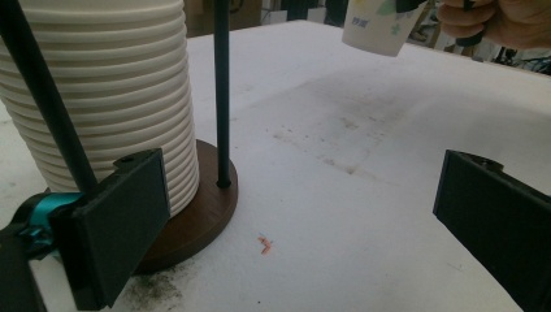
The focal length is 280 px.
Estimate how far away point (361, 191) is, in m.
0.193
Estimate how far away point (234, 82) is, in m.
0.332
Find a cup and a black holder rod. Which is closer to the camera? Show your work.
Cup: at (377, 27), depth ~ 23.7 cm
Black holder rod: at (17, 37), depth ~ 7.1 cm
Depths: 7.1 < 23.7
Closer: black holder rod
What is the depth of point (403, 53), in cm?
50.8
